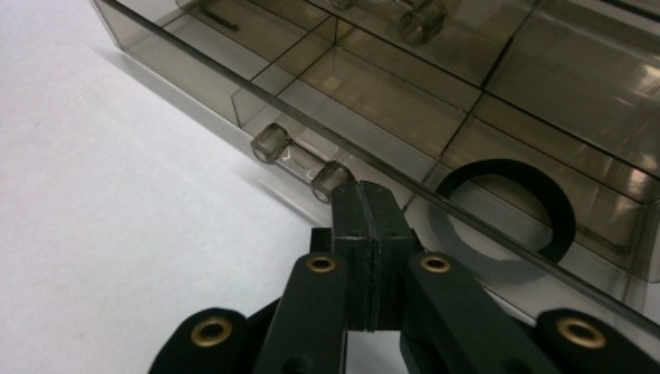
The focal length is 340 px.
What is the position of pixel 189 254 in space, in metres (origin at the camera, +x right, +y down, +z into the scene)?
(-0.047, 0.023, 0.113)

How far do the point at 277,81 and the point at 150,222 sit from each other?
8.0 centimetres

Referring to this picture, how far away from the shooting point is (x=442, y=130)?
142 mm

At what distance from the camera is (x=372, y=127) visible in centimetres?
14.3

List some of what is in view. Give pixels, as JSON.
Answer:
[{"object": "clear handle", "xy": [302, 162]}]

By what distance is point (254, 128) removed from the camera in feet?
0.425

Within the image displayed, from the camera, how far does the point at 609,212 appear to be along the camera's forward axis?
0.413 feet

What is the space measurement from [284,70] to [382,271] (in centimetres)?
11.5

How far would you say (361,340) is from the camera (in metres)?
0.102

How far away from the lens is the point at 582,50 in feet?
0.269

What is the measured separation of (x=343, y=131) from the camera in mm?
141

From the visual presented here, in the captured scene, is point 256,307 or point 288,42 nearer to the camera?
point 256,307

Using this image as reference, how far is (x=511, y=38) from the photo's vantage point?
0.293ft

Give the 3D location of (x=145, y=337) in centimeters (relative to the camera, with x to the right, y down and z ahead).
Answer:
(-5.5, 4.5, 10.0)

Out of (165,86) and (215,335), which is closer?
(215,335)

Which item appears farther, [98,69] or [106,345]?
[98,69]

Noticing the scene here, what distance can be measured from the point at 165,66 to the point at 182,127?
2.6 centimetres

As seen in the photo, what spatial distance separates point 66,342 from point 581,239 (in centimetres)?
16.4
